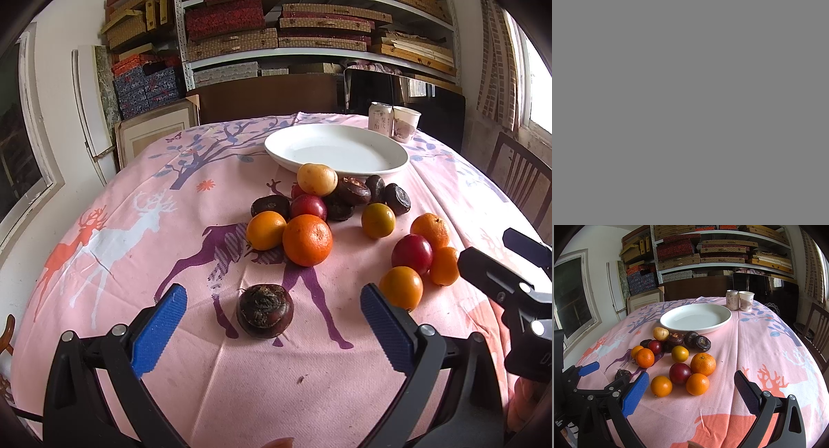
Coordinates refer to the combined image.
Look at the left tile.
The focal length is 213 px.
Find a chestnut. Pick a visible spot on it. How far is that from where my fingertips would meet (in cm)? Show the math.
Where the fingertips would meet: pixel (272, 282), depth ≈ 13.1 cm
Chestnut: pixel (265, 311), depth ≈ 13.5 cm
Ahead = object depth - fingertip depth = 13.5 - 13.1 = 0.4 cm
Right of the fingertips ≈ -0.5 cm
Down from the fingertips ≈ 2.2 cm
Total distance = sqrt(ahead^2 + right^2 + down^2) = sqrt(0.4^2 + (-0.5)^2 + 2.2^2) = 2.3 cm
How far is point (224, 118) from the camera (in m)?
1.139
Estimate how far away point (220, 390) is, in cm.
11.0
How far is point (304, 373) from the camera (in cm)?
11.8
